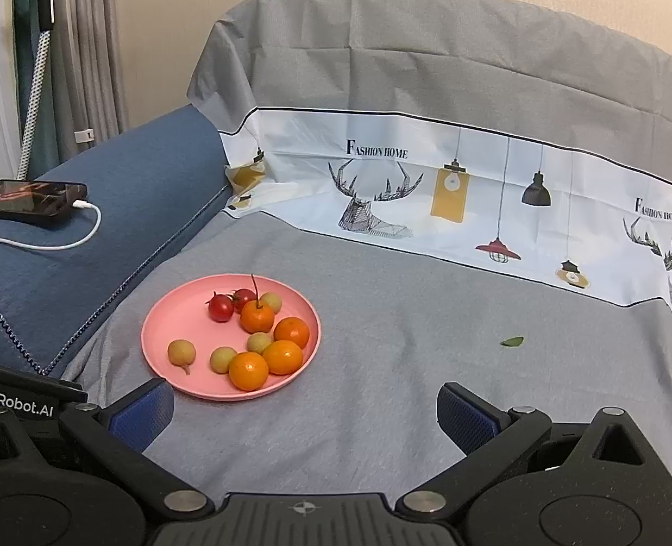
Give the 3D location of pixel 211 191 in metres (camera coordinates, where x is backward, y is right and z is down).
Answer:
(-0.665, -0.212, -0.141)

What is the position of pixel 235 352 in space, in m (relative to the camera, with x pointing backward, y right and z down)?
(-0.400, -0.102, 0.081)

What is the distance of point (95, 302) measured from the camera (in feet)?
1.318

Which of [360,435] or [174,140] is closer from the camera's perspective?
[360,435]

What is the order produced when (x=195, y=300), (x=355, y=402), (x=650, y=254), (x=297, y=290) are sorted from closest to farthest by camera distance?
(x=355, y=402)
(x=195, y=300)
(x=297, y=290)
(x=650, y=254)

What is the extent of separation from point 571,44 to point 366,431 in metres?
0.767

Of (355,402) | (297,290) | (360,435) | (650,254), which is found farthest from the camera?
(650,254)

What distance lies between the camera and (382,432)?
35.9cm

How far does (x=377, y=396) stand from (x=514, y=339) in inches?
8.07

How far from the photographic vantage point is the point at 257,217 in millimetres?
660

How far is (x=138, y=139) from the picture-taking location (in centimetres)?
56.9

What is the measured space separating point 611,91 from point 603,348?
1.684 feet

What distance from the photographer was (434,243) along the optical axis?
0.654 metres

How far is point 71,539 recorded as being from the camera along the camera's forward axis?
3.9 centimetres

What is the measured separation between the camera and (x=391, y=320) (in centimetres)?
49.9

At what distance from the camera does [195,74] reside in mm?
746

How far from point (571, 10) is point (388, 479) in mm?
908

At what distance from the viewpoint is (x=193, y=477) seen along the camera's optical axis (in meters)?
0.303

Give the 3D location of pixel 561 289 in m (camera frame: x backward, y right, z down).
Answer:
(-0.567, 0.354, 0.023)

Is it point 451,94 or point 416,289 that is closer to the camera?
point 416,289

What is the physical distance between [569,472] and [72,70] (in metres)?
1.017

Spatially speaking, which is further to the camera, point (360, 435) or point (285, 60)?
point (285, 60)

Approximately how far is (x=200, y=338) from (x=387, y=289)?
0.254 meters
